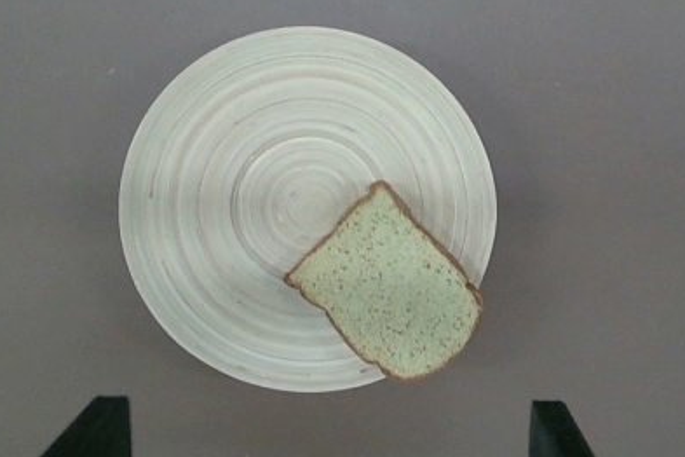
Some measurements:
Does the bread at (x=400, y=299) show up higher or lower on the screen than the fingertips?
higher
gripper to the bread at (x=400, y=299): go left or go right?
right
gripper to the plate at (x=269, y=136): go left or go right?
left
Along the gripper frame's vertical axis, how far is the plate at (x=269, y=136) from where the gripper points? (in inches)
1.8 inches up
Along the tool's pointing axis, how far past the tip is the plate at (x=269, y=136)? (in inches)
about 15.5 inches
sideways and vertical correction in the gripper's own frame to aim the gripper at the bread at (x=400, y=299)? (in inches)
1.1 inches right, 3.3 inches down
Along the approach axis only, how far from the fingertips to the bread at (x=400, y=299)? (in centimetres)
about 37.1 centimetres
